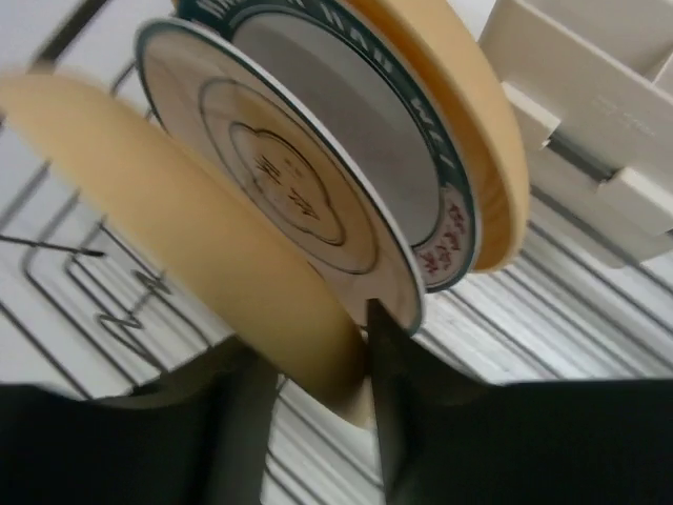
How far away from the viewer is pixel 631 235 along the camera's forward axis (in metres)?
0.259

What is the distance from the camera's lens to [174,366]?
29.4cm

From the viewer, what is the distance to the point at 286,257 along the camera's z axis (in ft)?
0.336

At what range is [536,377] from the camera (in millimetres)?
268

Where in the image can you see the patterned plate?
[296, 199]

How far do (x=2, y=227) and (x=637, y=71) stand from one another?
0.479 m

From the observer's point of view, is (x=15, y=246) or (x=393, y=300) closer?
(x=393, y=300)

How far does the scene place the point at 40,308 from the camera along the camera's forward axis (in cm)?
30.9

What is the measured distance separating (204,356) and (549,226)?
253 millimetres

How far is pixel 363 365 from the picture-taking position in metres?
0.121

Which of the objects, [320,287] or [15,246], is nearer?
[320,287]

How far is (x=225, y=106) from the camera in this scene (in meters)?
0.147

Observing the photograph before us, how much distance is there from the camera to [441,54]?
0.112m

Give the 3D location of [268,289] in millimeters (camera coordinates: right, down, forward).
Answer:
(-16, 8, 98)

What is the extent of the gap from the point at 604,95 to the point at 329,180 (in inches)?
4.88

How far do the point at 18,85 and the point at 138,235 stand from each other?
1.70 inches

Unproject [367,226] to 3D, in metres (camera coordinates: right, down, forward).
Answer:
(0.010, -0.010, 0.140)

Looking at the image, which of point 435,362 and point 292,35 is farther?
point 292,35
